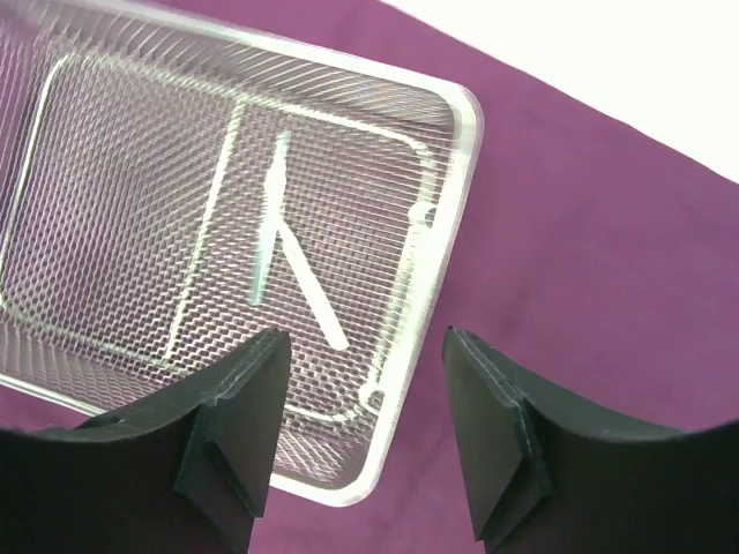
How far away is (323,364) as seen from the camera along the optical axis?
1.074 ft

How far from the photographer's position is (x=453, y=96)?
0.832 ft

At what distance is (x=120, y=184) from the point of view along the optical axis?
34.7 cm

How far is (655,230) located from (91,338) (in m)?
0.417

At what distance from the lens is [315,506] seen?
33.0 cm

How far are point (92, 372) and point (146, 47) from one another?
0.241 meters

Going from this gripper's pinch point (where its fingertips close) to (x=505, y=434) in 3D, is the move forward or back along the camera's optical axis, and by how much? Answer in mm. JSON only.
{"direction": "back", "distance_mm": 64}

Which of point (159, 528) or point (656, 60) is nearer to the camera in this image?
point (159, 528)

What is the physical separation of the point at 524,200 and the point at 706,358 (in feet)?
0.527

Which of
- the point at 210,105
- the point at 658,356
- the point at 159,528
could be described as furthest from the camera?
the point at 210,105

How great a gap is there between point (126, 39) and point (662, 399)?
1.495ft

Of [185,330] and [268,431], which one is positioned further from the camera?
[185,330]

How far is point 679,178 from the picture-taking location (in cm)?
30.3

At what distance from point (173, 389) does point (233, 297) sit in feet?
0.825

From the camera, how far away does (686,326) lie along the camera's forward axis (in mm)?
303

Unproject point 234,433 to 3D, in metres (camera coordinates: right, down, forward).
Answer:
(-0.027, 0.032, 0.092)

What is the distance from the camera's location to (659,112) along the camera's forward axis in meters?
0.310

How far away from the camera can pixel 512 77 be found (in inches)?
12.42

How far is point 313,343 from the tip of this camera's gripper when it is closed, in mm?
185

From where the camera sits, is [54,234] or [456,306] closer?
[456,306]

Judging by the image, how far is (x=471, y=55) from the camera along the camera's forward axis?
0.318 m

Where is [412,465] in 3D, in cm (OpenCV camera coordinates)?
(3.2, 13.6, 32.3)

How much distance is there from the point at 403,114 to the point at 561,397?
0.861 ft

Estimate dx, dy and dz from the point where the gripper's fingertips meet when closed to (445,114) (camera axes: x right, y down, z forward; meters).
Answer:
(0.051, -0.118, 0.130)

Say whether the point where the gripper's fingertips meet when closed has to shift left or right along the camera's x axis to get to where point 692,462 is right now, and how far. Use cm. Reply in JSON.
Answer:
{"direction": "right", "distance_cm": 3.3}

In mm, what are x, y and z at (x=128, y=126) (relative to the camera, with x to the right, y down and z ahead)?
(-182, -114, 345)

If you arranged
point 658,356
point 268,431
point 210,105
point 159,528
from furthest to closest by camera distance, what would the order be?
point 210,105, point 658,356, point 268,431, point 159,528
